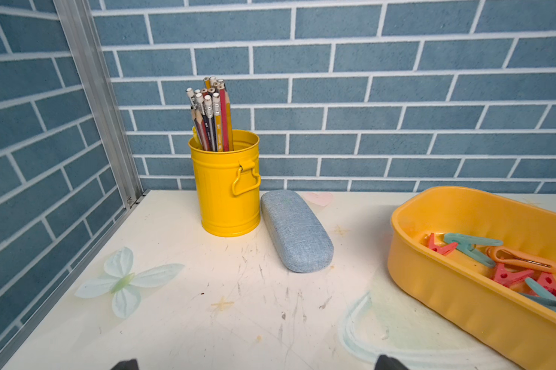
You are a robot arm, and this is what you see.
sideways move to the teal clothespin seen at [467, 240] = right 27 centimetres
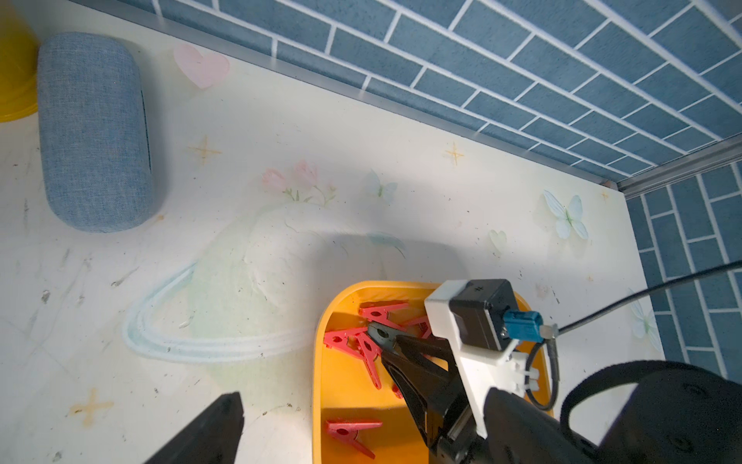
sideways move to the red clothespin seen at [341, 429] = left 2 centimetres
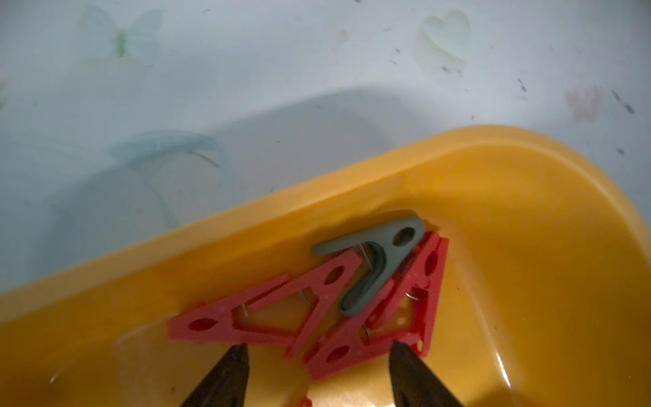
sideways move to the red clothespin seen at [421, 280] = right 5 centimetres
